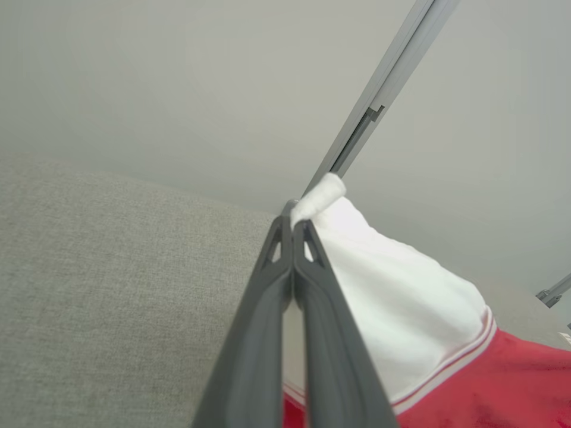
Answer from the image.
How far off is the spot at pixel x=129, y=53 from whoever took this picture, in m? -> Maybe 0.457m.
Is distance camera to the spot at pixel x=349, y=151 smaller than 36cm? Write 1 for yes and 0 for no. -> 0
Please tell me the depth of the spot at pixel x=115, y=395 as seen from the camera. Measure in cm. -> Estimated at 15.2cm.
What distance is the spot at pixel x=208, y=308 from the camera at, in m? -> 0.214m from the camera.
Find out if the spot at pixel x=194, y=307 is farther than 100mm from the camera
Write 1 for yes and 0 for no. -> 1
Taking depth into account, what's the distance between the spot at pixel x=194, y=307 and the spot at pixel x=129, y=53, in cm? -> About 44.4cm apart.
